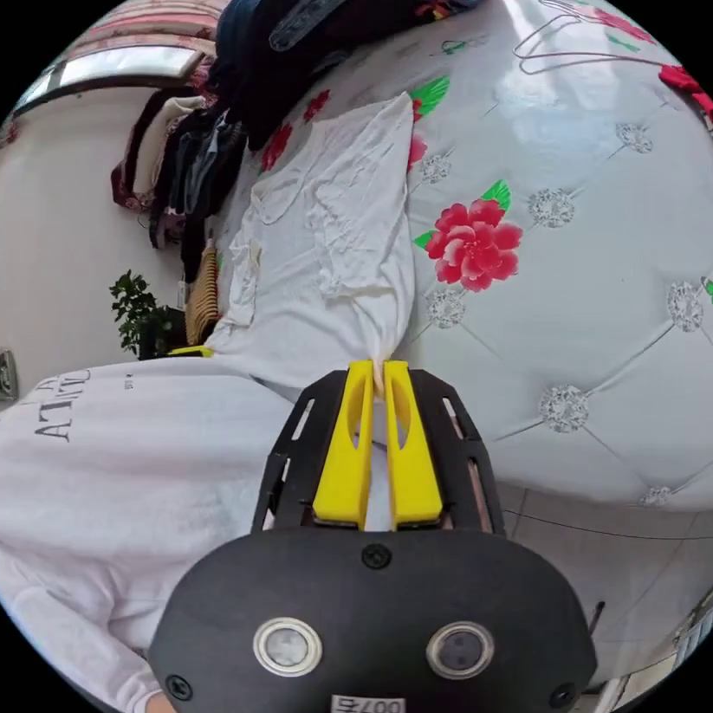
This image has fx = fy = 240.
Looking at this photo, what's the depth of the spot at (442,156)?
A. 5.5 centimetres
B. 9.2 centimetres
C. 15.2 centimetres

C. 15.2 centimetres

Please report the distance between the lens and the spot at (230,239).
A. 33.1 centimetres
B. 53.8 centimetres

B. 53.8 centimetres

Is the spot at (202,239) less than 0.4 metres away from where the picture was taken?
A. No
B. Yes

A. No

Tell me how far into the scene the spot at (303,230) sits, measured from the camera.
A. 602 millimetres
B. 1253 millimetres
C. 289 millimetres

C. 289 millimetres

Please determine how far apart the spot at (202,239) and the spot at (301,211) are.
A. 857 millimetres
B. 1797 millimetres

A. 857 millimetres

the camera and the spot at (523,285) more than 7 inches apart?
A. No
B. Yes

A. No

